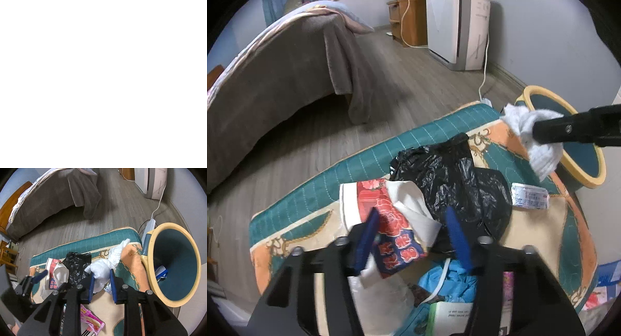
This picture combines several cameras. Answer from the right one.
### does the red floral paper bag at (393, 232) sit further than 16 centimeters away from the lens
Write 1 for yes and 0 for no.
0

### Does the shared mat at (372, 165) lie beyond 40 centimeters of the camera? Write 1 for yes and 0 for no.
0

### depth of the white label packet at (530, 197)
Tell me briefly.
Looks like 15 centimeters.

